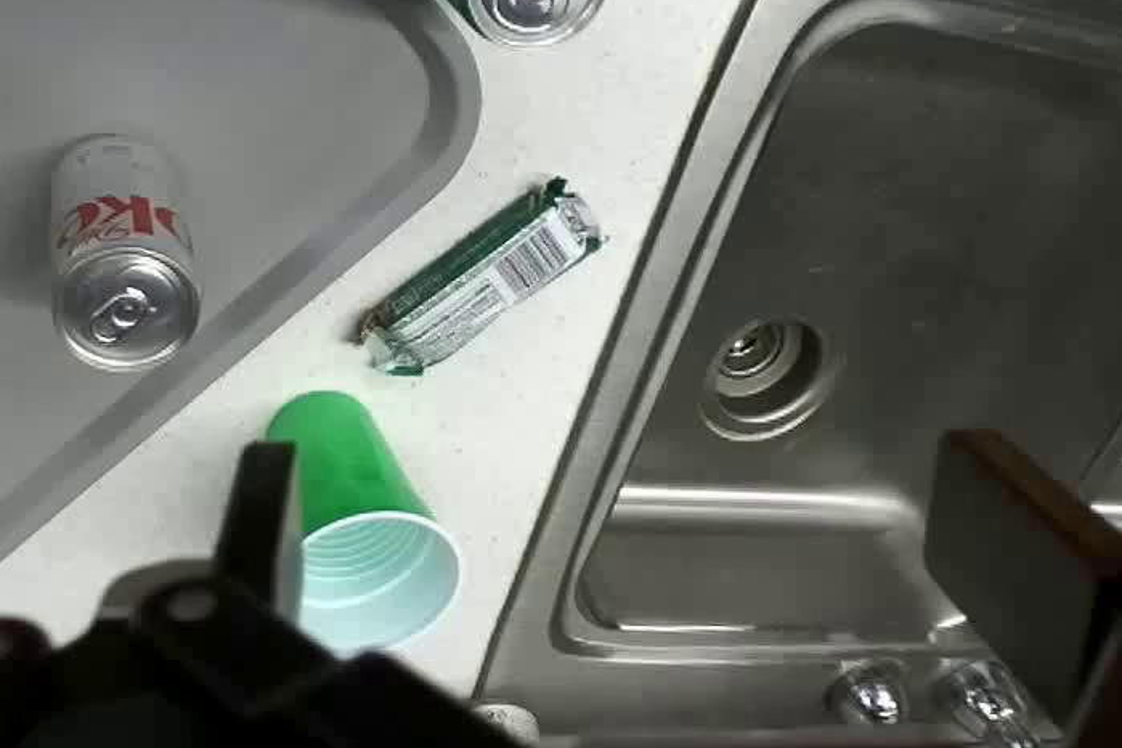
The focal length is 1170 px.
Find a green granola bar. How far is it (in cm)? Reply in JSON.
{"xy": [538, 238], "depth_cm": 56.7}
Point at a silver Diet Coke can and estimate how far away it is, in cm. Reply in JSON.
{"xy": [117, 185], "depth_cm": 46.4}
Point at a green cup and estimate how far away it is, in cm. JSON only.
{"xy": [381, 551], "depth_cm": 58.3}
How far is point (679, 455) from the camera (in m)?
0.860
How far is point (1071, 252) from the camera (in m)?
0.791
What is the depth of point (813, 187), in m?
0.750
